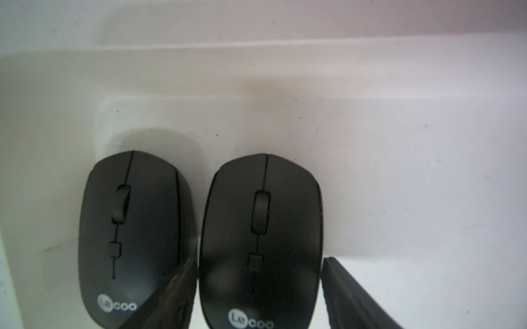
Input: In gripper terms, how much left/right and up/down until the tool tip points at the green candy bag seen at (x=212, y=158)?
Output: Green candy bag not visible
